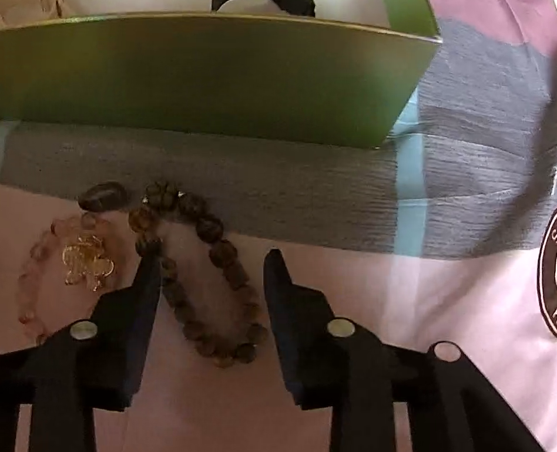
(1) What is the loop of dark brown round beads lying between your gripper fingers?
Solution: It looks like a beaded bracelet.
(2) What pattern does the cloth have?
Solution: Wide pink and grey bands with a light blue stripe
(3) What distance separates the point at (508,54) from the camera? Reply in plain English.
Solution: 191 millimetres, roughly.
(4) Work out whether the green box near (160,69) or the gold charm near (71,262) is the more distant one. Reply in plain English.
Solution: It would be the gold charm.
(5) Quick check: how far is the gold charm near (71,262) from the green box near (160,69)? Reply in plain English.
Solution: About 90 millimetres.
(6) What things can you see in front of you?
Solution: I can see a shiny green box, a dark beaded bracelet, a pink beaded bracelet with a gold charm, a small dark oval object, part of a round brown item at the right edge, and a cloth underneath.
